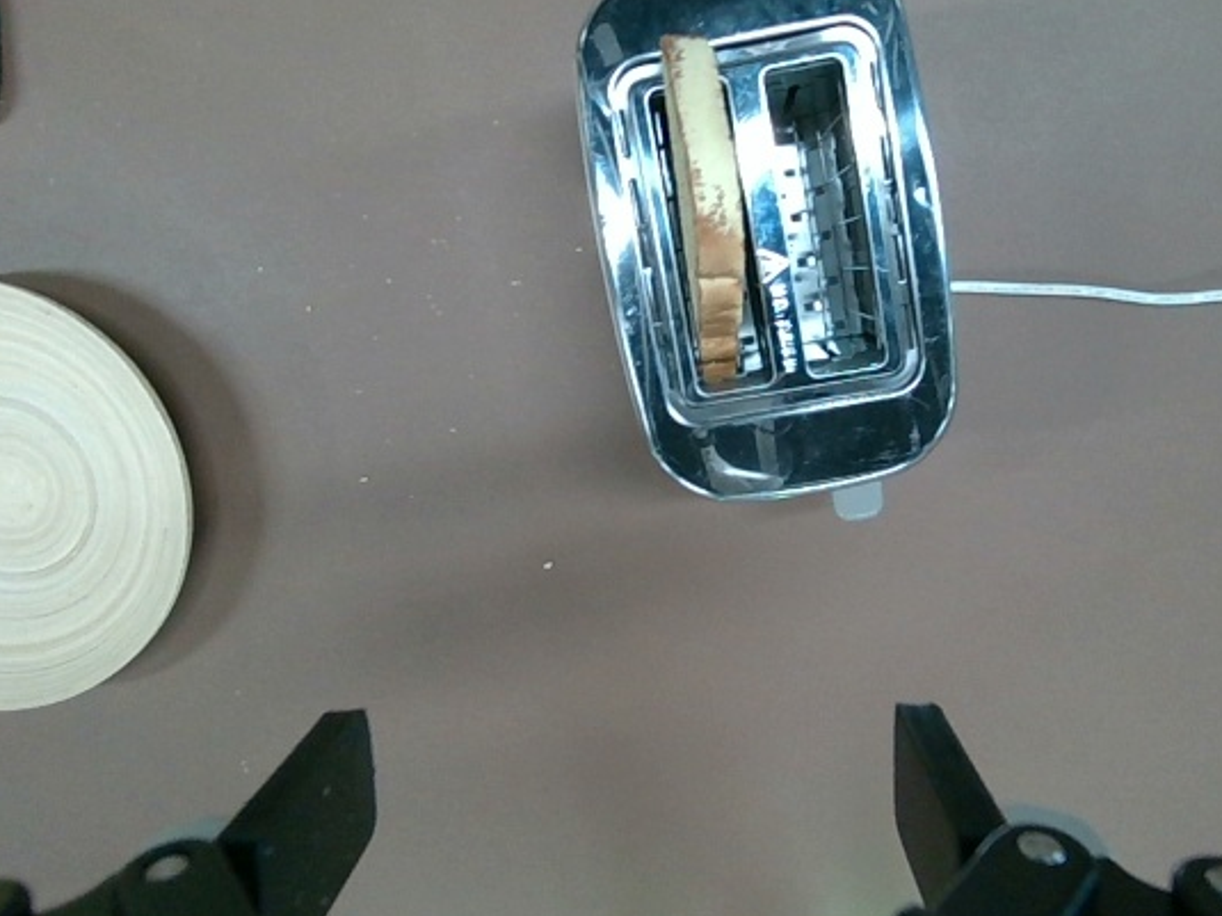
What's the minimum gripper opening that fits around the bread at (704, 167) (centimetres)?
2.4
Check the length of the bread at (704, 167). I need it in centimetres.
14.6
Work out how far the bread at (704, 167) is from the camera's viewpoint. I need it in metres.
0.322
